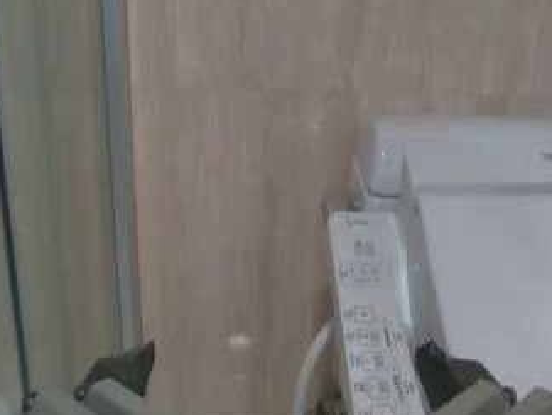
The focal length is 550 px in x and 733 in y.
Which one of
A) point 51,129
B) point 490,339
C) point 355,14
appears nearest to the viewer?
point 490,339

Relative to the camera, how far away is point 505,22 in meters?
0.839

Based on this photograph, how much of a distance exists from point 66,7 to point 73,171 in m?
0.158

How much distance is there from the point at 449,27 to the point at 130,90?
494 mm

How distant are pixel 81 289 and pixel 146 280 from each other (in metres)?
0.132

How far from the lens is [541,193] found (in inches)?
23.56

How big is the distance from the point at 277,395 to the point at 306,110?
36.1 cm

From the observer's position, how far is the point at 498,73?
33.58 inches

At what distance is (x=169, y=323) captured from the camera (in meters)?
0.893

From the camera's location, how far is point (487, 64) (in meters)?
0.851

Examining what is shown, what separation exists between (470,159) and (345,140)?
24.8 cm

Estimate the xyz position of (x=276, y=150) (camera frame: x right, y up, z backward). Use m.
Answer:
(-0.002, 0.067, -0.855)

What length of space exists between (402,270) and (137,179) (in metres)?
0.445

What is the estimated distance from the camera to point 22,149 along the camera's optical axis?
51.5cm

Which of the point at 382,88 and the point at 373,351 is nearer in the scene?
the point at 373,351

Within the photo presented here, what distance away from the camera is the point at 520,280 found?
536 mm

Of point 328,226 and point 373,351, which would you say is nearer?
point 373,351

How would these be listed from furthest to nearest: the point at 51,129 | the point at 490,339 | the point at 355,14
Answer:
the point at 355,14, the point at 51,129, the point at 490,339

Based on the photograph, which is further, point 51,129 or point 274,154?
point 274,154

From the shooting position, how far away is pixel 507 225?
1.847 ft

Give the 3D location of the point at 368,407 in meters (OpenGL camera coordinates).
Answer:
(0.077, -0.125, -0.462)

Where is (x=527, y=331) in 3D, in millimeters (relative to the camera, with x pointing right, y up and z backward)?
(229, -85, -505)

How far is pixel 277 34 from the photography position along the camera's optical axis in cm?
82.3
